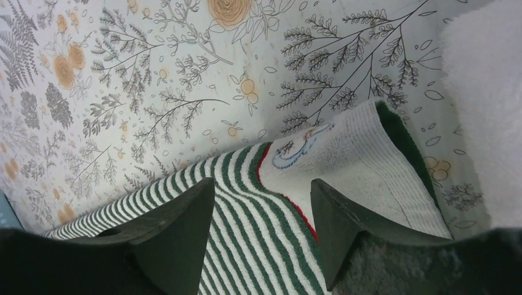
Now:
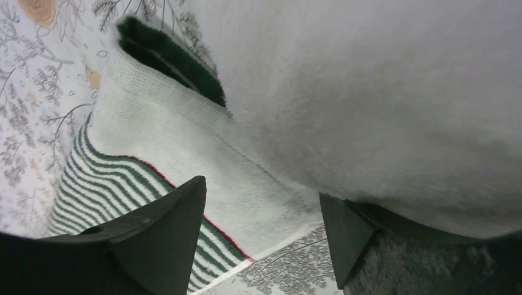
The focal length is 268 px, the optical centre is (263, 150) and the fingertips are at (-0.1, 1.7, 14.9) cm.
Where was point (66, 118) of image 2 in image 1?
[190, 103]
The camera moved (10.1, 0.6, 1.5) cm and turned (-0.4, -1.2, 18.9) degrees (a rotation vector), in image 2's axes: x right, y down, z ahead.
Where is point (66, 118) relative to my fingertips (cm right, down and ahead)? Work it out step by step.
Same point in image 1: (190, 103)
Lens distortion: small
Corrected for the turn = (190, 103) rotated by (0.4, 1.2, -18.9) degrees = (184, 127)
Disparity in x = 184 - 66 = 118 px
Pixels from centre = 184 - 263 = -79 px
Depth = (focal length * move right - pixels from centre * move ahead) / disparity = (268 * 10.1 - (-79) * 1.5) / 118 = (2706.8 - (-118.5)) / 118 = 2825.3 / 118 = 23.9 cm
Right of the camera ≈ -17.8 cm
Down from the camera ≈ -3.0 cm
Offset = (right, down, depth) - fingertips = (-17.8, -3.0, 23.9) - (-0.1, 1.7, 14.9) = (-17.7, -4.7, 9.0) cm
Would the fingertips close on that exact spot? no
